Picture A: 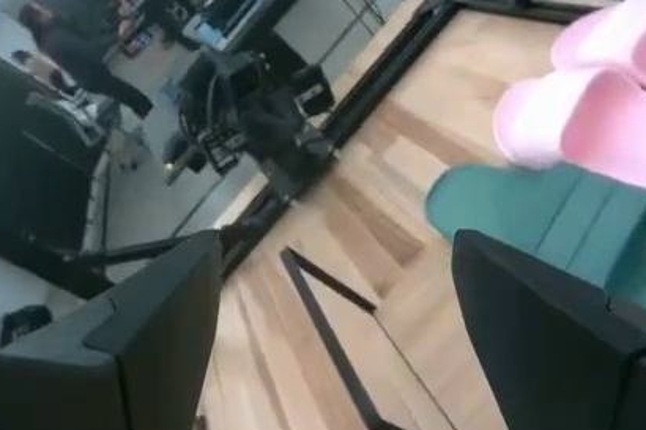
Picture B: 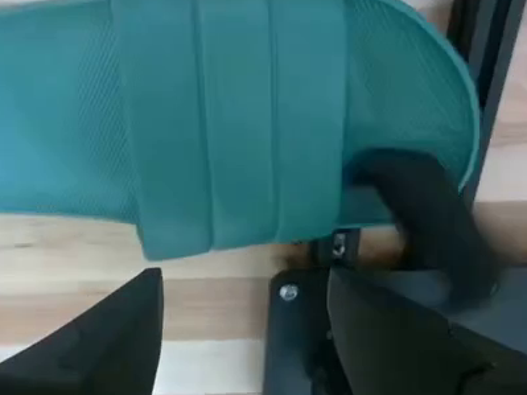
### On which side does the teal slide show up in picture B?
left

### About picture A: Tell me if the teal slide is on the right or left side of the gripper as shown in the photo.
right

